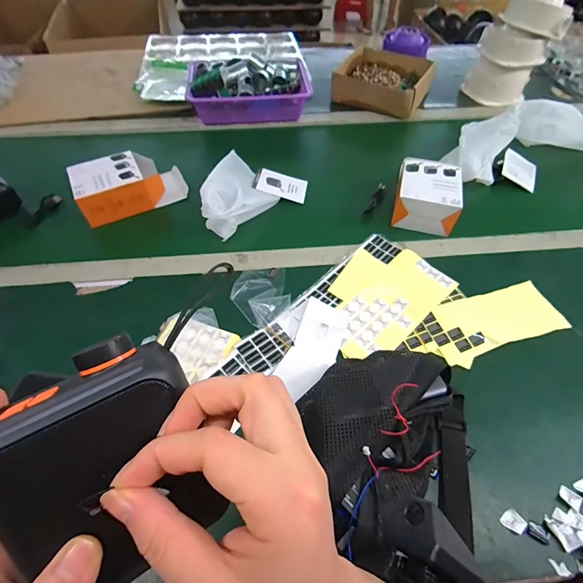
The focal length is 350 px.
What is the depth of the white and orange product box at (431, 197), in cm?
59.7
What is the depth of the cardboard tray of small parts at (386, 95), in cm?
87.3
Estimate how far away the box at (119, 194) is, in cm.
62.8
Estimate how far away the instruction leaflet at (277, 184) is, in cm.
66.2
